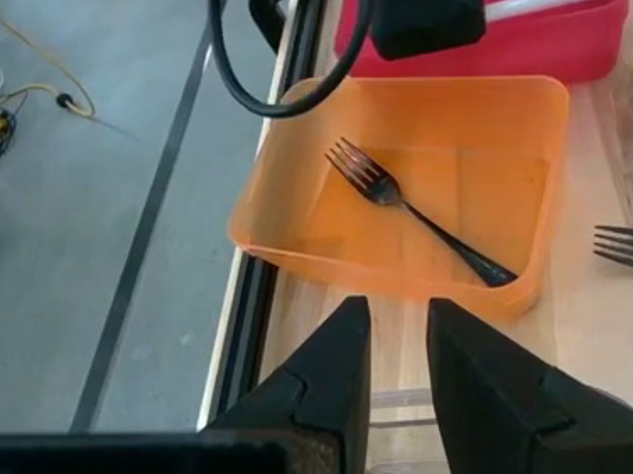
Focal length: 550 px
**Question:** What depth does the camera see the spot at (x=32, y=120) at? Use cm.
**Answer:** about 241.8 centimeters

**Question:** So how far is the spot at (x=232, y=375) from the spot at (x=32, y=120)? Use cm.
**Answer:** about 244.9 centimeters

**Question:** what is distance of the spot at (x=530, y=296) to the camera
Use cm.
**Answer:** about 27.6 centimeters

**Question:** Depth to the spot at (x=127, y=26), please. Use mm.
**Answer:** about 2427 millimeters

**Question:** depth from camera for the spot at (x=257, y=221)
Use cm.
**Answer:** about 35.4 centimeters

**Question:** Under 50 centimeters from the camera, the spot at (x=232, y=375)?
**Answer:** yes

